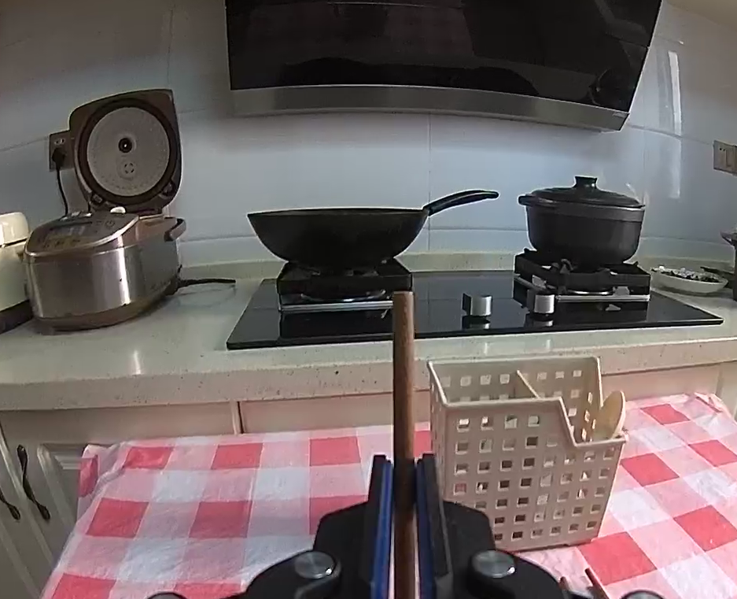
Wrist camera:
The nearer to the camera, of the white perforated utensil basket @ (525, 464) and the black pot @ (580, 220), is the white perforated utensil basket.
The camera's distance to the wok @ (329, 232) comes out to 717 millimeters.
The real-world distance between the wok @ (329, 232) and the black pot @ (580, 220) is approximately 424 millimeters.
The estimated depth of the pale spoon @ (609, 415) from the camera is 334 millimeters.
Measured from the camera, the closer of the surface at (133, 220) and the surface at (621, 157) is the surface at (133, 220).
